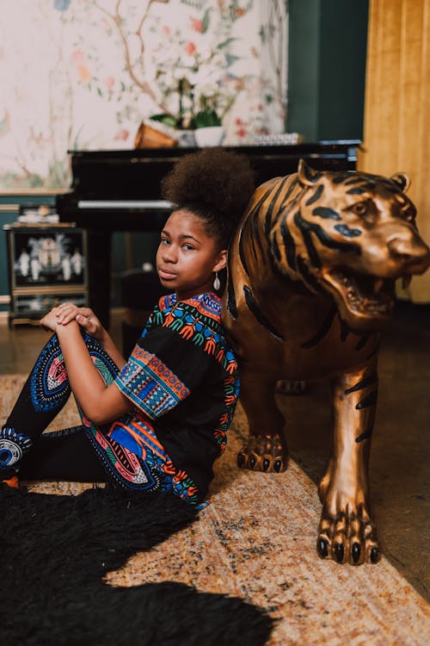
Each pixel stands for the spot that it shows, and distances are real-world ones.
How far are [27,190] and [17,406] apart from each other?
3.31 meters

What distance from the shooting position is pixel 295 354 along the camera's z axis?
1252mm

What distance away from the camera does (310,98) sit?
420cm

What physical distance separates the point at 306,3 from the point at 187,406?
12.1 feet

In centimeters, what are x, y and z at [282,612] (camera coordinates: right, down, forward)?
(11, 46, 101)

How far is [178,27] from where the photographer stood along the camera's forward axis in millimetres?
4422

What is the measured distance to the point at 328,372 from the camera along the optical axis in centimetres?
126

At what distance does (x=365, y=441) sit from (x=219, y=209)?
0.54 m

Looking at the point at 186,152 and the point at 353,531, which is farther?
the point at 186,152

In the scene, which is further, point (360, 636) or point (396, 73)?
point (396, 73)

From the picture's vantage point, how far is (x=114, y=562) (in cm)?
115

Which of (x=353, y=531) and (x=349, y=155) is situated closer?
(x=353, y=531)

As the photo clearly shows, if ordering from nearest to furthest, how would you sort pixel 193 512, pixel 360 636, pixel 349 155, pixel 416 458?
pixel 360 636 < pixel 193 512 < pixel 416 458 < pixel 349 155

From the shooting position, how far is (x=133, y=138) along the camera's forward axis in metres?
4.49

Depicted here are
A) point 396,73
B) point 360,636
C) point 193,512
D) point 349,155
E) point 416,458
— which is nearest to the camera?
point 360,636

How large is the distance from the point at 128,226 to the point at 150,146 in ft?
1.76

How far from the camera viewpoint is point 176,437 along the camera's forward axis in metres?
1.33

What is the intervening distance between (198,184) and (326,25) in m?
3.28

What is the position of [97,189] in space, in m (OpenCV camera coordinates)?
(-0.60, -0.68, 3.26)

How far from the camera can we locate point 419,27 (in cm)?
376

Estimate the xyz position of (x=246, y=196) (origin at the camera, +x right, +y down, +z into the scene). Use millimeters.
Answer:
(65, -260, 1321)

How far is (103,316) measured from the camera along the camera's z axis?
366 cm

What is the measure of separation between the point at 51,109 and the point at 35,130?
175 millimetres
